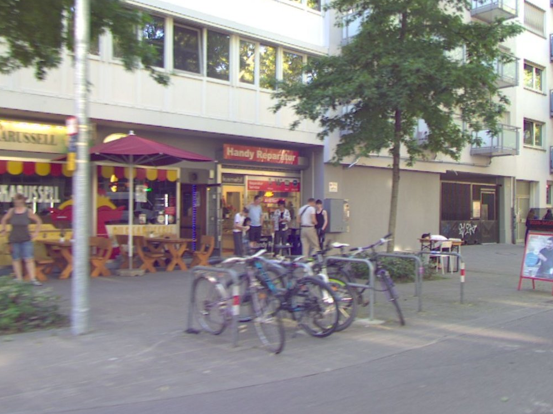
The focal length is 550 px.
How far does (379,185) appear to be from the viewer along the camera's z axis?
19.6 metres

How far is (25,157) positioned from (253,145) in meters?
6.57

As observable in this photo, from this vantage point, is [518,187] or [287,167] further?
[518,187]

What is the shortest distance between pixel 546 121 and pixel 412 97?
19142mm

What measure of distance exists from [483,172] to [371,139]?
16.6 meters

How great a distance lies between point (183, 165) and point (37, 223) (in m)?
5.32

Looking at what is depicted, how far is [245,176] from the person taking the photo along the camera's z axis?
54.9 ft

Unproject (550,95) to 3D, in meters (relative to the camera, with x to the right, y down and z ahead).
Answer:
(13.55, -5.34, 28.73)

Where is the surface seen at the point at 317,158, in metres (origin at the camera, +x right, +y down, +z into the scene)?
(1.28, -1.50, 17.91)

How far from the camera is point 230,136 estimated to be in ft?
53.4

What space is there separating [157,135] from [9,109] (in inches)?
159

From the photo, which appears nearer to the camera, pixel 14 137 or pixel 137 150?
pixel 137 150

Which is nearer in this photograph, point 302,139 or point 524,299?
point 524,299

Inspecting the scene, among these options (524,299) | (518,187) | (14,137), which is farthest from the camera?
(518,187)

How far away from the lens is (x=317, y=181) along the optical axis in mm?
17905

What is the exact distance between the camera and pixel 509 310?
27.6 ft

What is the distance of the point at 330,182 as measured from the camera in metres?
17.9

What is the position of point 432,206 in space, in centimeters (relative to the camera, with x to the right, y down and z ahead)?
(590, -2, 2172)

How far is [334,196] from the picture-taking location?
1754 centimetres

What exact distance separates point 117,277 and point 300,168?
847 centimetres

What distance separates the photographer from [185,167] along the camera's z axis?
15269mm

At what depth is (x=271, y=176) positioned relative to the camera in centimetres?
1747

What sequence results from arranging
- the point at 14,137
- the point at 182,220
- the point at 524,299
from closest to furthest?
the point at 524,299 → the point at 14,137 → the point at 182,220
